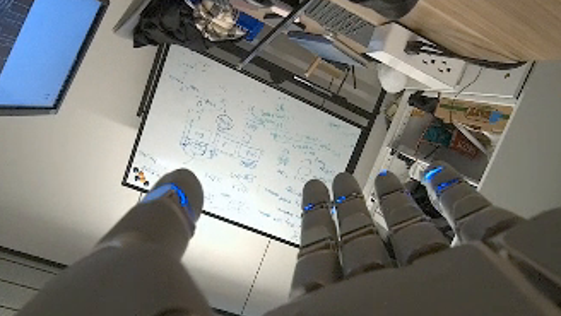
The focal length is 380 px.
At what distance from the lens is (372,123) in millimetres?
2196

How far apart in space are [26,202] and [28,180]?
0.405 ft

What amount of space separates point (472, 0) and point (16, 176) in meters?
2.508

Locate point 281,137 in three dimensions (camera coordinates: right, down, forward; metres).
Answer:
(0.008, -0.102, 2.156)

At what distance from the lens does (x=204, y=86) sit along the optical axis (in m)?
2.053

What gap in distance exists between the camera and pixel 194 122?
2.077m

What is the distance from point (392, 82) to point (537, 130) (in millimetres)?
629

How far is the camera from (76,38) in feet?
3.699

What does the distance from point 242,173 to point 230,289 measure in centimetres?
82.4

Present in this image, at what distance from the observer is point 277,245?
252.2 cm

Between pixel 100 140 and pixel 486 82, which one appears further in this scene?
pixel 100 140

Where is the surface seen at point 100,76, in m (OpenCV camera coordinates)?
(-1.011, -0.418, 2.191)

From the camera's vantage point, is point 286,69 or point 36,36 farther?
point 286,69

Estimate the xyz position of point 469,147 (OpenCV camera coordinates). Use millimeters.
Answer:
(1026, -47, 2024)

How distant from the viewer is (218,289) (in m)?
2.502

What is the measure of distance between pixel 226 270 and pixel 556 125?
1.957 m

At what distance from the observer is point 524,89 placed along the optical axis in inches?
60.14

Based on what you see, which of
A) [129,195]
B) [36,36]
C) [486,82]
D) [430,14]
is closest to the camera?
[430,14]

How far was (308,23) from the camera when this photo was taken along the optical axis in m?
1.036

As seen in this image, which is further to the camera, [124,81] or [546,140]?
[124,81]

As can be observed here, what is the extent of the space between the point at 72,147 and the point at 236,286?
1273 mm

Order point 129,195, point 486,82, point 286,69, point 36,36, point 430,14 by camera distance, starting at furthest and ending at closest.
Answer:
point 129,195 > point 286,69 > point 486,82 > point 36,36 > point 430,14

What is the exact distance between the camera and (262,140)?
2144 millimetres
